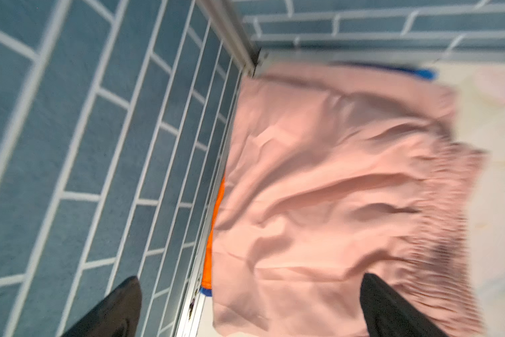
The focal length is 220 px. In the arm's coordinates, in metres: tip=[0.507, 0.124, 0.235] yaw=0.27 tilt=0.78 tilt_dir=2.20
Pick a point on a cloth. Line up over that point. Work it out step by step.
Cloth: at (350, 175)
Where the gripper would land: (293, 245)
Gap right in the picture ≈ 0.057 m
Gap up in the picture ≈ 0.061 m
Picture right, in the arm's axes = (cos(yaw), sin(yaw)) = (cos(0.27), sin(0.27)) = (0.964, 0.267)
Picture up, in the arm's axes = (-sin(yaw), cos(yaw)) = (-0.267, 0.964)
Move = gap right × picture right + gap up × picture up = 0.057 × (0.964, 0.267) + 0.061 × (-0.267, 0.964) = (0.039, 0.074) m
Target = tip + move = (0.507, 0.124) + (0.039, 0.074) = (0.546, 0.198) m
Distance to move = √(0.039² + 0.074²) = 0.084 m
Lined up to begin with (within 0.02 m)? 0.084 ≥ 0.02, so no
